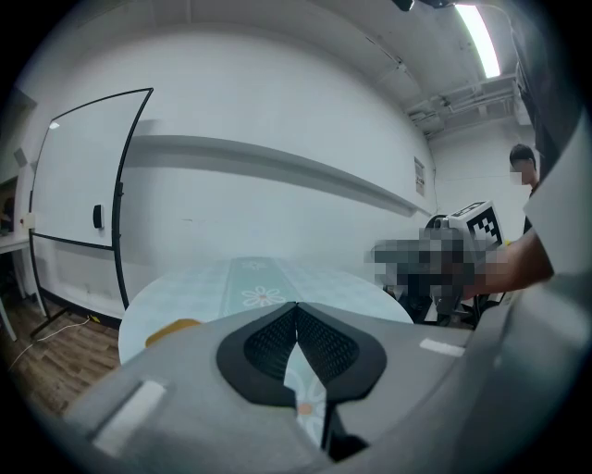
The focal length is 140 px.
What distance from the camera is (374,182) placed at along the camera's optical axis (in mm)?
1184

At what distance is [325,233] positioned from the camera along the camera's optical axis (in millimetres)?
1190

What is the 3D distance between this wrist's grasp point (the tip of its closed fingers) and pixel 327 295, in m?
0.476

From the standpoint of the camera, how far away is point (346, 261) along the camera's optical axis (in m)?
1.318

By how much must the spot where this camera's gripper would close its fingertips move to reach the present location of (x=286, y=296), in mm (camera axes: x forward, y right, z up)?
(386, -44, -179)

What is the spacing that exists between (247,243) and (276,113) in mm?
948

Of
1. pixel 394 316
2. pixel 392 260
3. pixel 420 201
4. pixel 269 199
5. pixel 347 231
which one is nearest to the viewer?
pixel 392 260

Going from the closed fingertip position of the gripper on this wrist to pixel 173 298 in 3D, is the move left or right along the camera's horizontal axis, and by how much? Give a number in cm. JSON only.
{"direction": "left", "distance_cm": 41.0}

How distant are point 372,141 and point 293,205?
108.2 centimetres

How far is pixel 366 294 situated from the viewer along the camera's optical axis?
542mm

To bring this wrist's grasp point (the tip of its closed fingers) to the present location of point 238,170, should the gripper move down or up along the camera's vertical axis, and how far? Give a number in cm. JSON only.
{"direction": "up", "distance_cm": 49.9}

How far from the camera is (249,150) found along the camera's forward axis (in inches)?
32.92

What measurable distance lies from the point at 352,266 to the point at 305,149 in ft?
3.810

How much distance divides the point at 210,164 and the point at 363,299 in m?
1.171

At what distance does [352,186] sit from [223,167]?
1.136 meters

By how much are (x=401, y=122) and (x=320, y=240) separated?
2179mm

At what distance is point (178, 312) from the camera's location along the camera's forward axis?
294mm

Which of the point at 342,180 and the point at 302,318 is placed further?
the point at 342,180

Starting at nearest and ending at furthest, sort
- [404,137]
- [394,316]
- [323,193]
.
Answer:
[394,316] → [323,193] → [404,137]

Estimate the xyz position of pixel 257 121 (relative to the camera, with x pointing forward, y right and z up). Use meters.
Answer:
(0.752, -0.251, 0.743)

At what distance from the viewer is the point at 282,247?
1.063 m

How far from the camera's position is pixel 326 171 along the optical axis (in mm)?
1090

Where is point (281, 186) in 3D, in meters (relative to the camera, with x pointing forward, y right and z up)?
(1.011, -0.107, 0.362)

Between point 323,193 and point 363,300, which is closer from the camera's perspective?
point 363,300

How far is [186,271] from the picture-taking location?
1.844 feet

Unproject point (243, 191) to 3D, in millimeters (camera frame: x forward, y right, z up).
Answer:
(915, -363, 304)

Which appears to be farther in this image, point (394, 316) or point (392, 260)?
point (394, 316)
